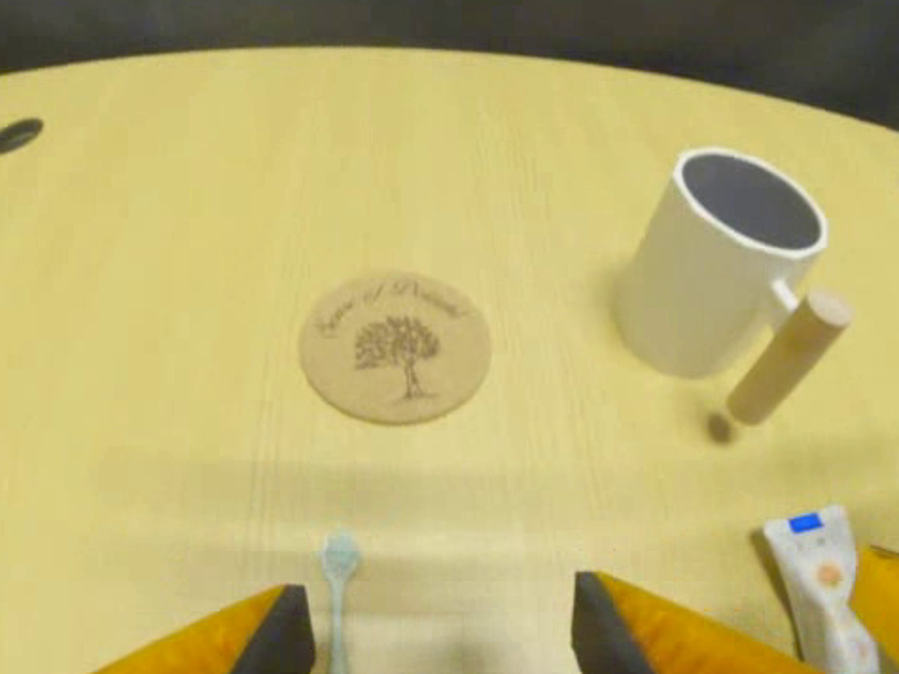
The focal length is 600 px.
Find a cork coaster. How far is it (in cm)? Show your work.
Location: (394, 345)
Edges: (299, 348), (491, 348)
Size in the image = 491 - 299 = 192 px
Actual size ~ 10.3 cm
Depth = focal length * actual size / size in the image = 600 * 10.3 / 192 = 32.2 cm
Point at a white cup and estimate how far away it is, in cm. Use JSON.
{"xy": [763, 207], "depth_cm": 29.3}
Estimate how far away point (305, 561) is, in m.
0.244
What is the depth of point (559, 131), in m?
0.492
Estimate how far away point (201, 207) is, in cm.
39.5
